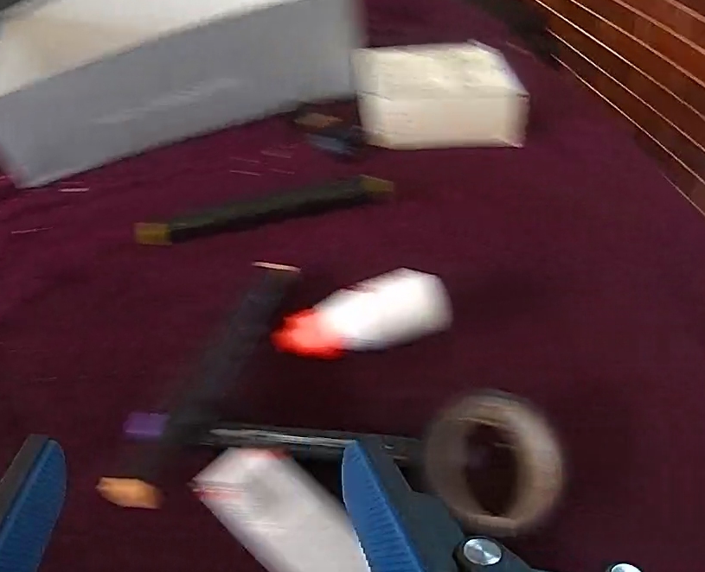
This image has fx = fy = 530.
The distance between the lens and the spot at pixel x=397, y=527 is 87 mm.
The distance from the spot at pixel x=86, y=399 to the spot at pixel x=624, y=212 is 324 mm.
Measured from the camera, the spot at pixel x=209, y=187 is 341 mm away.
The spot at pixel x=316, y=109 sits 369 mm from the camera.
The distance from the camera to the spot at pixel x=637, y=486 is 194 mm.
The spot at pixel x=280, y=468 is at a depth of 184 mm.
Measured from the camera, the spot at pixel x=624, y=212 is 296 mm away.
